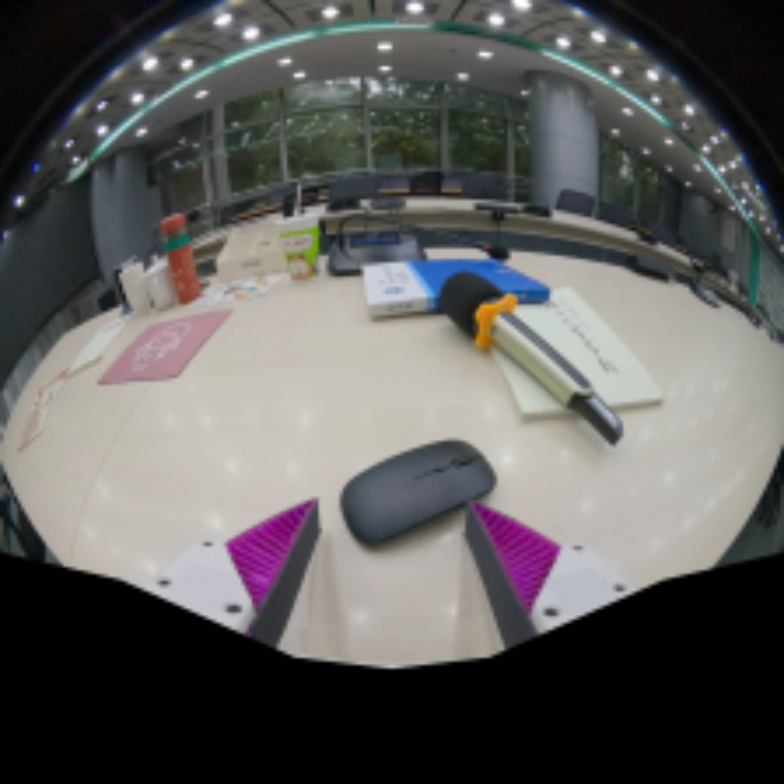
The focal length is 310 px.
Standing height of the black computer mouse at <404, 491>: 22 millimetres
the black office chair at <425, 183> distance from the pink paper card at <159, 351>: 2760 millimetres
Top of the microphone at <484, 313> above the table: 71 millimetres
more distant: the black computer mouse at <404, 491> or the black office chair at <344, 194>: The black office chair
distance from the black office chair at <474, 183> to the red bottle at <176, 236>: 2954 millimetres
